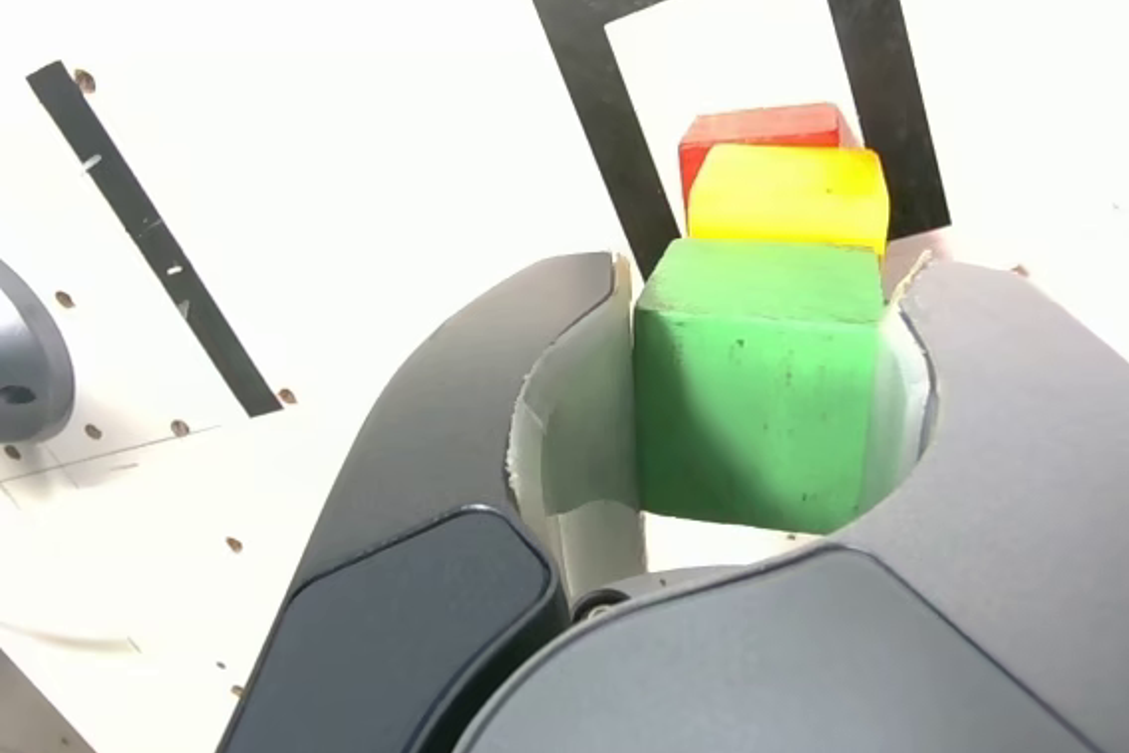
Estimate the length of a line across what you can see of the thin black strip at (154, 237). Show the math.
Actual span ≈ 15.0 cm
Edges: (42, 67), (269, 412)
Apparent span = √((269 − 42)² + (412 − 67)²) = 413 px
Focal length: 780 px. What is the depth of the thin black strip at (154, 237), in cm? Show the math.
Distance from the camera = focal length × actual span ÷ apparent span = 780 × 15.0 ÷ 413 = 28.3 cm
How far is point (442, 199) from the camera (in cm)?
26.2
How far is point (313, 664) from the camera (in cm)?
6.4
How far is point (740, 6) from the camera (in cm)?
21.5
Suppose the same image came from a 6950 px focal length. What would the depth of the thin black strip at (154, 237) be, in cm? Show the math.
Distance from the camera = focal length × actual span ÷ apparent span = 6950 × 15.0 ÷ 413 = 252.4 cm
